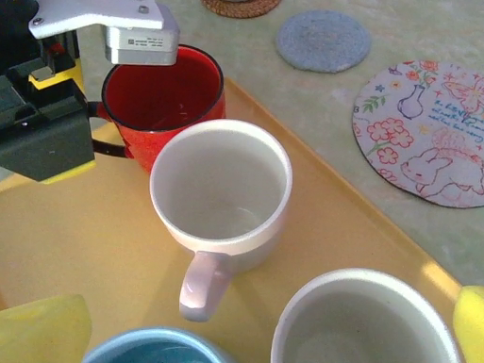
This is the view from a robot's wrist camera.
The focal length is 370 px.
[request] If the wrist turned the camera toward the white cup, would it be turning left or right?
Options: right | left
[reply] right
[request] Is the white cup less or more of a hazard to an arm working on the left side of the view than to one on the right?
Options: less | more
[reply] less
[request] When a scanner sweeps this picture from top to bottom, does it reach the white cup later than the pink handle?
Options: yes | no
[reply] yes
